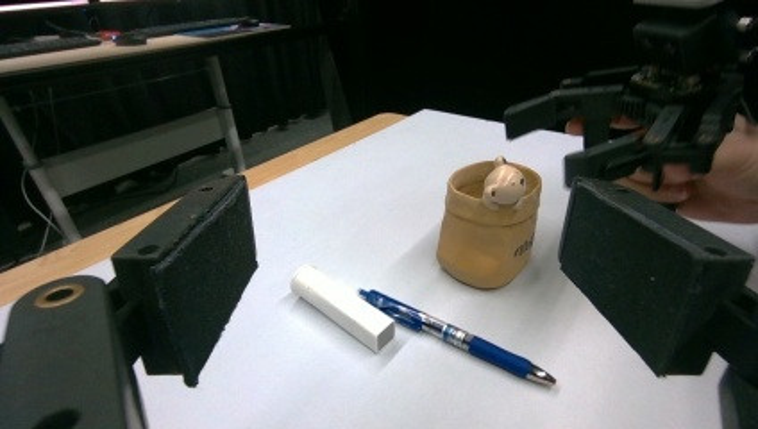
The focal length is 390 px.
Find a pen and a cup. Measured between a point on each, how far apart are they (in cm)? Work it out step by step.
Pen: at (456, 336), depth ≈ 26.3 cm
Cup: at (487, 233), depth ≈ 28.6 cm
Difference in the image plane ≈ 7.4 cm
Depth difference = 28.6 - 26.3 = 2.3 cm
Distance = sqrt(difference in the image plane^2 + depth difference^2) = sqrt(7.4^2 + 2.3^2) = 7.7 cm
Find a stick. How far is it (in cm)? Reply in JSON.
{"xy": [342, 306], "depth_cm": 27.7}
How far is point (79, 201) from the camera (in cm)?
177.9
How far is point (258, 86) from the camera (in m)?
2.378
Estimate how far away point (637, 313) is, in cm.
8.1
